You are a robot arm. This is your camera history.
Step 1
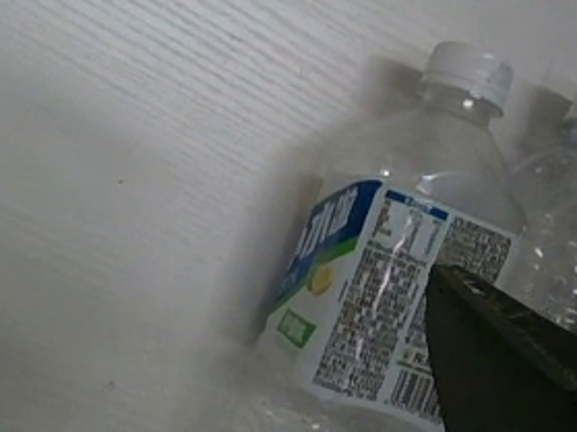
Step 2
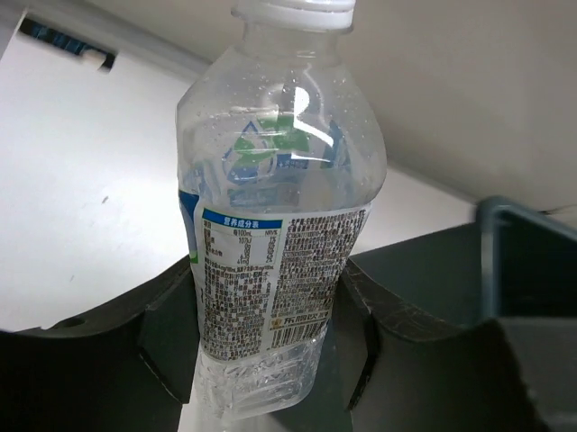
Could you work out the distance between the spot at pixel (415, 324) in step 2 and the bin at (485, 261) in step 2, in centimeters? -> 20.3
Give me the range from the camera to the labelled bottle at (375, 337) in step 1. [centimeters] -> 26.1
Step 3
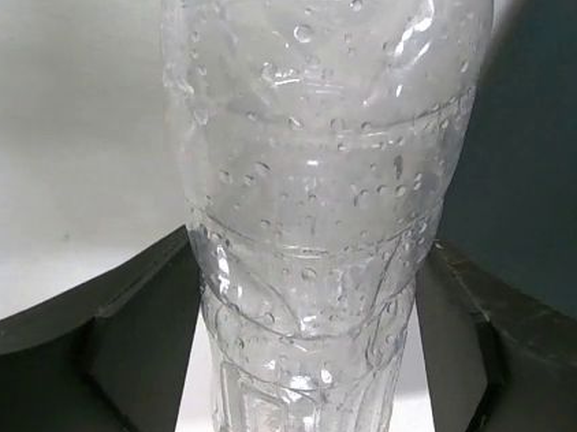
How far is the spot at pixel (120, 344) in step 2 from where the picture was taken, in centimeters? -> 6.2
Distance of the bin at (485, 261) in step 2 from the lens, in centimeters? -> 24.2
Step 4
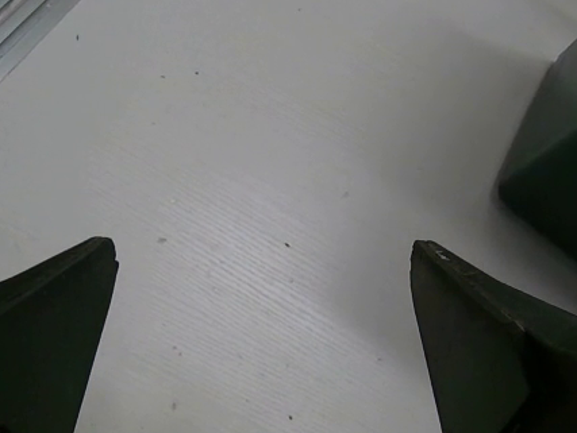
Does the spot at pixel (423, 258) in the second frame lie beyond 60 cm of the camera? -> No
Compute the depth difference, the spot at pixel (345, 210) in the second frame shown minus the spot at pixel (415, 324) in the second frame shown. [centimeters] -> 2.5
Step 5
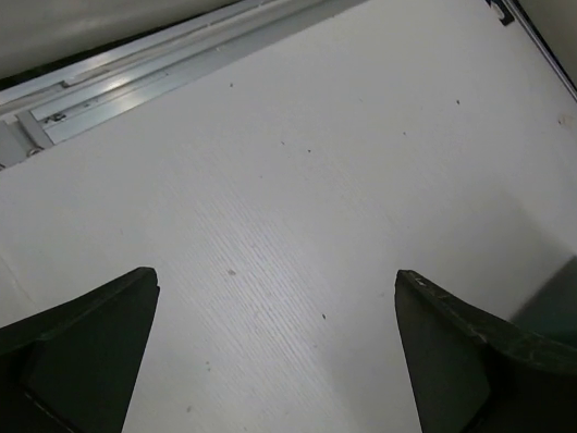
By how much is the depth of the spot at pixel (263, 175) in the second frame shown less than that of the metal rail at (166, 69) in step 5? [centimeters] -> 29.7
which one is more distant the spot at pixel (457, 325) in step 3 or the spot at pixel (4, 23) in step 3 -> spot at pixel (4, 23) in step 3
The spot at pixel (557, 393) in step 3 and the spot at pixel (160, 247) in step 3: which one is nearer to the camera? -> spot at pixel (557, 393) in step 3
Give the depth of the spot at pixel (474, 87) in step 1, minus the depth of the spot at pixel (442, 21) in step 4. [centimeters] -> -22.8
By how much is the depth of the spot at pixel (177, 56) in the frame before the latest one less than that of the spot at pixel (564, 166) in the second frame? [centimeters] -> 27.2
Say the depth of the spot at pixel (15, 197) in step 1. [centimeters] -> 27.9
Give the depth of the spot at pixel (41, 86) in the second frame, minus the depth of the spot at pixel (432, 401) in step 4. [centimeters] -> 7.1
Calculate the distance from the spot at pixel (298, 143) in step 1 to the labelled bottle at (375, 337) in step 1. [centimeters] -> 8.7
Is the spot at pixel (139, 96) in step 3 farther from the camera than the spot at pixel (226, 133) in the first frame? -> No
